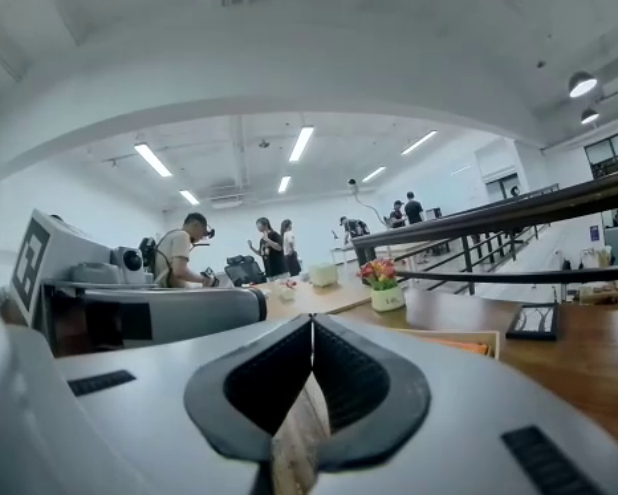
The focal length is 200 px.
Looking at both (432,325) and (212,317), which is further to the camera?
(432,325)

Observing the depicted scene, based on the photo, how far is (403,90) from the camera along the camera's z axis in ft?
4.731

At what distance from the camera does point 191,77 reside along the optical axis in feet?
3.139

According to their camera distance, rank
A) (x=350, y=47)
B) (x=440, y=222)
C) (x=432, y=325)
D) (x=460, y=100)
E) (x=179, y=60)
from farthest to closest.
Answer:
(x=460, y=100), (x=350, y=47), (x=179, y=60), (x=440, y=222), (x=432, y=325)

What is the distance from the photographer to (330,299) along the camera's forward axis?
958 mm

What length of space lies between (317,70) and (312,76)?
7.8 cm

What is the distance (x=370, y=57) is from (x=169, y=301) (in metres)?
2.192

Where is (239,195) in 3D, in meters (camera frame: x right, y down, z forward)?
(-1.844, -1.333, 5.010)

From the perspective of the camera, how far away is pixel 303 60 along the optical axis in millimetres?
1152

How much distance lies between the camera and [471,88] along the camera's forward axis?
5.544ft

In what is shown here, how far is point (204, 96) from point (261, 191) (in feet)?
13.550

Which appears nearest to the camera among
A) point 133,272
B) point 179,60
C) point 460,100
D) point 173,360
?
point 173,360

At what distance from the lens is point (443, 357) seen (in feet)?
0.215

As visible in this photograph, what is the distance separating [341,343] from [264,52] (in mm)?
1799

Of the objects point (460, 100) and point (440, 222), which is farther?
point (460, 100)

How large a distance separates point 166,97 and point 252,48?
28.57 inches

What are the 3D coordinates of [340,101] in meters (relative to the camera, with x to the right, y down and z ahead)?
(0.244, -1.159, 1.337)

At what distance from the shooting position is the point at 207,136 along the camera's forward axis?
303.1 centimetres

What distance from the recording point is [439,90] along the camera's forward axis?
5.118 feet

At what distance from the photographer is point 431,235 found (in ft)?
2.443

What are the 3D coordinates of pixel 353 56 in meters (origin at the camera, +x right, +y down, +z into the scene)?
(0.375, -1.635, 1.250)

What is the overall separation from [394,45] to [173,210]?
235.09 inches

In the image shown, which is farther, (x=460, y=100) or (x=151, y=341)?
(x=460, y=100)
